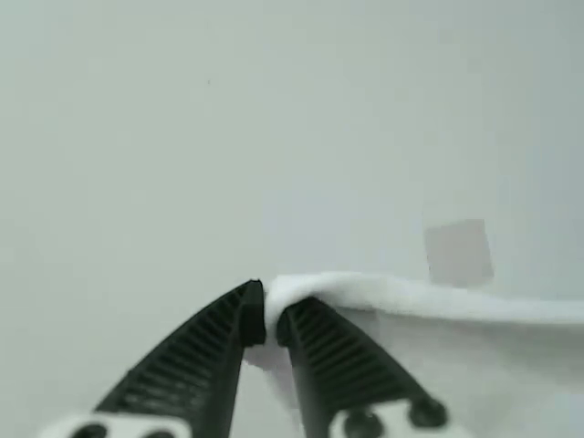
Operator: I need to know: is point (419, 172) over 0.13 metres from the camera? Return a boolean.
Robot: true
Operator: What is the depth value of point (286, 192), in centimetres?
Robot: 29.8 centimetres
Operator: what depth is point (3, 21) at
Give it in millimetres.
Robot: 314 millimetres
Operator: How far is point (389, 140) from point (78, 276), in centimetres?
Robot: 24.0 centimetres
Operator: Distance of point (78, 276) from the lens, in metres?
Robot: 0.279 metres
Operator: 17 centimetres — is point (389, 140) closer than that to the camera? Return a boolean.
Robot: false
